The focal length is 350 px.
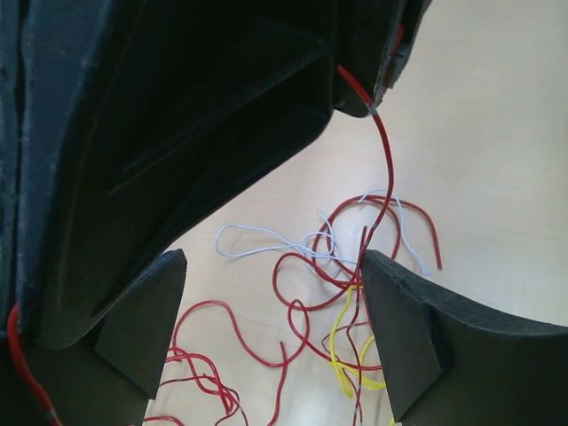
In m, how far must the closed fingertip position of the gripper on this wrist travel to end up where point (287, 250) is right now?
0.212

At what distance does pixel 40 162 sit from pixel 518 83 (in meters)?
0.471

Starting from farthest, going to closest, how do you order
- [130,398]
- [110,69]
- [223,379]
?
[223,379]
[130,398]
[110,69]

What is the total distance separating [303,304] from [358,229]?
9.3 cm

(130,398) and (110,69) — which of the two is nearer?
(110,69)

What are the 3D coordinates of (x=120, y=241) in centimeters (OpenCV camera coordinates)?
(-3.1, 0.4, 6.4)

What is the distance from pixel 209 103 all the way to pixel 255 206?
33.2 centimetres

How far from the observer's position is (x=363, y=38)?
0.070 m

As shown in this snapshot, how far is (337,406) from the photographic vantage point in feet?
0.956

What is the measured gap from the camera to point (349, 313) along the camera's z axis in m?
0.322

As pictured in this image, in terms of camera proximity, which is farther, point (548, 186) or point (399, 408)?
point (548, 186)

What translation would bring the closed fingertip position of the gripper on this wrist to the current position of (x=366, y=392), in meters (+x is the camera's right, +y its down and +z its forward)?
(0.074, 0.131, 0.142)

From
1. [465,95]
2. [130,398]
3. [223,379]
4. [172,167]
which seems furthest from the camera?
[465,95]

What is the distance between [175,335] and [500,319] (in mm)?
330

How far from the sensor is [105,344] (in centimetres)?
8.6

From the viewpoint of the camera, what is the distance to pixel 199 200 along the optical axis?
0.252ft

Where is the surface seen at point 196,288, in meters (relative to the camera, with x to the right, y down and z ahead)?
(-0.094, 0.074, 0.364)

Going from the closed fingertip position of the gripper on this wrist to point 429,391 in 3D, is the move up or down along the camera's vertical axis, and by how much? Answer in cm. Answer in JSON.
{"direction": "down", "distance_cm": 2.6}

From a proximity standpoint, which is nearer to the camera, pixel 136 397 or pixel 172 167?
pixel 172 167

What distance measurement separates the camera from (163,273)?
0.413 feet

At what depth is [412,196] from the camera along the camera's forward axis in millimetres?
357

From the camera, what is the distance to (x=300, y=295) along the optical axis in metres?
0.338

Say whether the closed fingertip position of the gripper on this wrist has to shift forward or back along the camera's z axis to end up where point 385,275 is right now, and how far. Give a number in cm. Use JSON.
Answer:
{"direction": "back", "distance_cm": 3.0}

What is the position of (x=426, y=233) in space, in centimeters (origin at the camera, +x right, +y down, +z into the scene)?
(13.6, 1.5, 33.7)

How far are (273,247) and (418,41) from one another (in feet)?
1.073

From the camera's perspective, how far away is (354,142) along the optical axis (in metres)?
0.400

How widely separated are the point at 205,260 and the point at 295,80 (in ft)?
1.045
